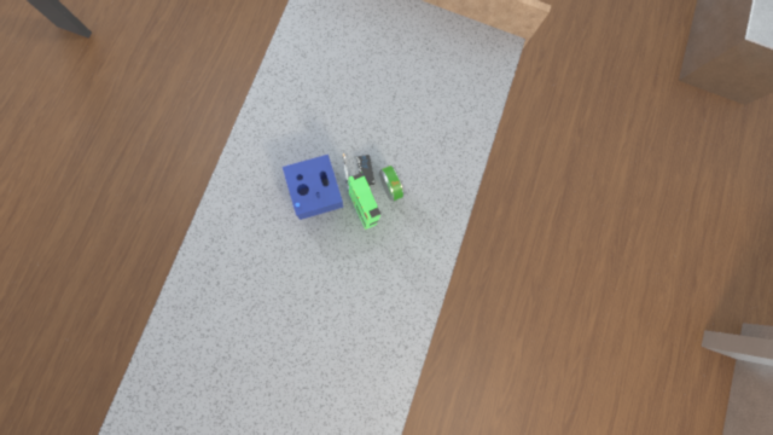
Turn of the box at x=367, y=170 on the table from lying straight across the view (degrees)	79 deg
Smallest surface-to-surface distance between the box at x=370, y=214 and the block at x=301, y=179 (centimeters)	2.3 centimetres
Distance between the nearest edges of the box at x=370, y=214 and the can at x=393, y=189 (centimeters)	5.3 centimetres
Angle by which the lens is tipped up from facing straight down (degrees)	10 deg
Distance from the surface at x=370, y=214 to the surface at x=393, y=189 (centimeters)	13.0 centimetres
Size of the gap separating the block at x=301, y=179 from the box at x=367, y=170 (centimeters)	6.0 centimetres
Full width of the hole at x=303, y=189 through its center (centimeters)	2.9 centimetres
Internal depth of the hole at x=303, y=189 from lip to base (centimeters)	3.9 centimetres
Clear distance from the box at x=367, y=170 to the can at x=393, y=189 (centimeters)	1.4 centimetres
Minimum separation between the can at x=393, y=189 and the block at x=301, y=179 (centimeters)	10.8 centimetres
